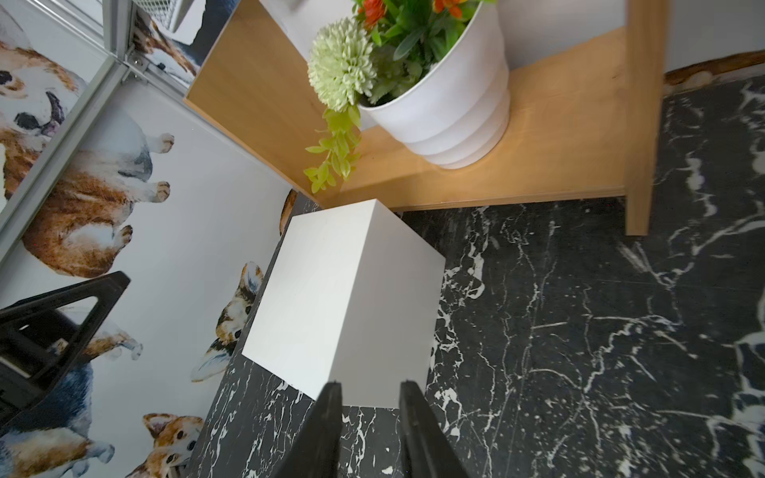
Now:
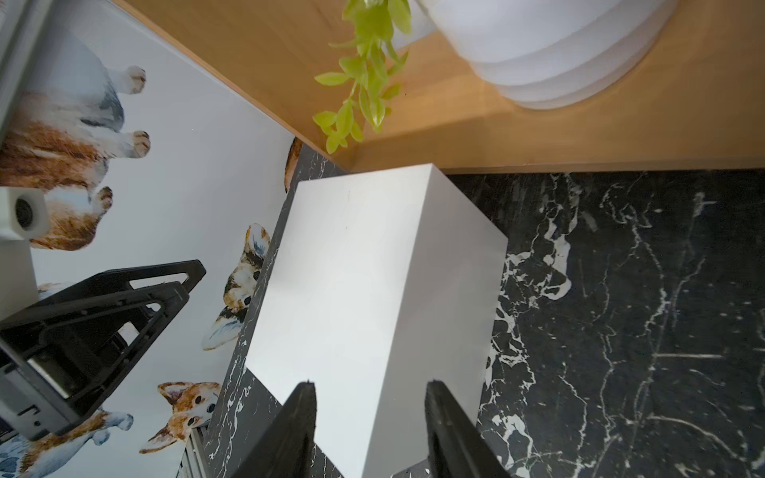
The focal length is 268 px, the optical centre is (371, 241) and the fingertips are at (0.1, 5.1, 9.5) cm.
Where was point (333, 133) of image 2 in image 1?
[316, 180]
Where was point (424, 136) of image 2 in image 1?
[382, 186]
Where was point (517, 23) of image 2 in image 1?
[422, 119]
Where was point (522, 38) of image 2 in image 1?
[427, 127]
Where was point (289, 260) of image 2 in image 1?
[282, 273]
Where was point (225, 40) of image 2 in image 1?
[249, 125]
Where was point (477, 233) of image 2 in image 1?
[415, 251]
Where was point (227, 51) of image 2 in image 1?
[249, 131]
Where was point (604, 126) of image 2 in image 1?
[484, 178]
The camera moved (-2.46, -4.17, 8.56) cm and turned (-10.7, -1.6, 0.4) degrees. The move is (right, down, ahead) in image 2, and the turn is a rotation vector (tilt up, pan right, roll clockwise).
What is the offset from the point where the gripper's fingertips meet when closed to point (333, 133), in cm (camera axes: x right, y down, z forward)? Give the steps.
Match in image 1: (316, 180)
Lens distortion: small
Corrected for the turn = (316, 180) rotated by (10.7, 1.6, -0.4) degrees = (320, 125)
Shift in x = 320 - 333 = -13 px
Pixels from centre = 320 - 371 = -51 px
Depth = (focal length * move right - pixels from centre * move ahead) / shift = (268 * (-2.46) - (-51) * 8.56) / (-13) = (-659.28 - (-436.56)) / (-13) = -222.72 / (-13) = 17.1 cm
Right of the camera ~ -2.4 cm
Down from the camera ~ -6.5 cm
Offset = (right, down, depth) - fingertips = (-2.4, -6.5, 17.1) - (0.1, 5.1, 9.5) = (-2.5, -11.6, 7.6) cm
Between the fingers? no
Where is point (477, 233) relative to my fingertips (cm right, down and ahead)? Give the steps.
Match in image 1: (415, 251)
Lens distortion: small
Corrected for the turn = (415, 251) rotated by (10.7, 1.6, -0.4) degrees = (423, 200)
Shift in x = 423 - 477 = -54 px
Pixels from centre = 423 - 371 = 52 px
Depth = (focal length * move right - pixels from centre * move ahead) / shift = (268 * (-2.46) - 52 * 8.56) / (-54) = (-659.28 - 445.12) / (-54) = -1104.4 / (-54) = 20.5 cm
Right of the camera = (x - centre x) * depth / focal length = (477 - 371) * 20.5 / 268 = 8.1 cm
Down from the camera = (y - centre y) * depth / focal length = (233 - 241) * 20.5 / 268 = -0.6 cm
Offset = (right, down, depth) - fingertips = (8.1, -0.6, 20.5) - (0.1, 5.1, 9.5) = (8.0, -5.7, 11.0) cm
Between the fingers? no
